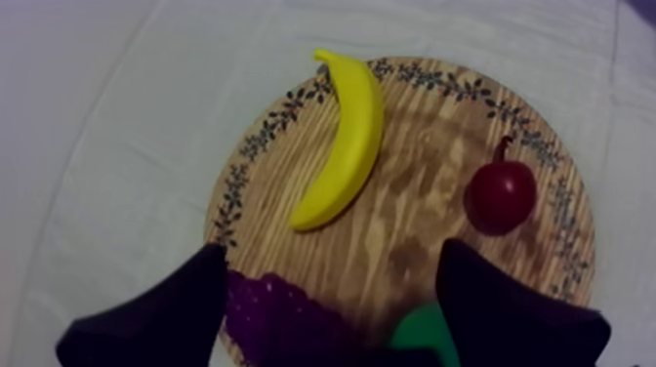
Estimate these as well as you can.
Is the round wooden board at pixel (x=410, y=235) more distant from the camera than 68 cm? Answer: no
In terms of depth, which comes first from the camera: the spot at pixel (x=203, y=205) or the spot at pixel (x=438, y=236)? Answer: the spot at pixel (x=438, y=236)
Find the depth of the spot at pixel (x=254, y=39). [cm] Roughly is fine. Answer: roughly 41 cm
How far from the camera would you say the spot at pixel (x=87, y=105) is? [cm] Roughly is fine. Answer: roughly 46 cm
